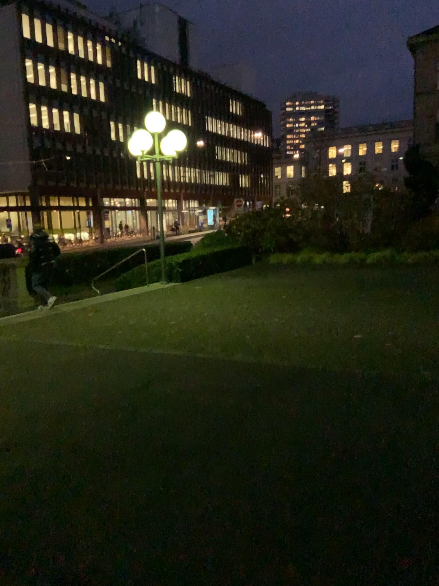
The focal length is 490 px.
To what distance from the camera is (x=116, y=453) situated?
3373 millimetres

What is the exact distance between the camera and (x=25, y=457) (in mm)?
3391

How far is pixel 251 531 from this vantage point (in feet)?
8.15

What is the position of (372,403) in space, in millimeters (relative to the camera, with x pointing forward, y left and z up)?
(4008, -1267, -955)

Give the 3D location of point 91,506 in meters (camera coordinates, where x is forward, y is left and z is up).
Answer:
(2.77, 0.72, -1.24)

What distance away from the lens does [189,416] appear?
394 centimetres

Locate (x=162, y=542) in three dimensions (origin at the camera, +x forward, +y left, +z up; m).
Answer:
(2.43, 0.28, -1.27)

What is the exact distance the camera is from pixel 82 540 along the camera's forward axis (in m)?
2.47

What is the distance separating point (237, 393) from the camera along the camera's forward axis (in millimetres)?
4398

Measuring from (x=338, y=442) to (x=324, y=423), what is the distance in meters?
0.30

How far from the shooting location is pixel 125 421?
3.90 meters

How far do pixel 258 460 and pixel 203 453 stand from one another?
383 millimetres

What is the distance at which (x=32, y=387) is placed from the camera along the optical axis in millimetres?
4867

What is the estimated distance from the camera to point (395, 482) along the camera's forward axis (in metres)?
2.86
